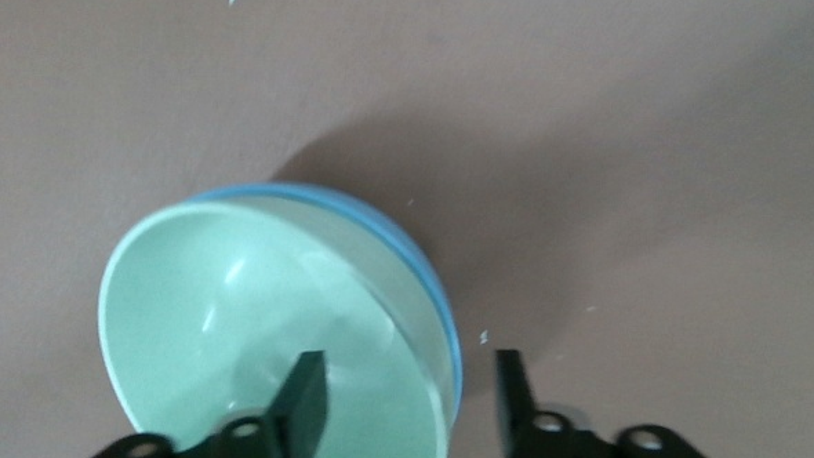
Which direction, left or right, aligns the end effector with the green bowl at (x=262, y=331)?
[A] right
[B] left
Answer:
[B]
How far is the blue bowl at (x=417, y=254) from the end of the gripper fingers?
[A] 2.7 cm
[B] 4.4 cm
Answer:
[B]
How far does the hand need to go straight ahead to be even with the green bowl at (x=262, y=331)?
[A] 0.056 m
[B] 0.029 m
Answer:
[A]
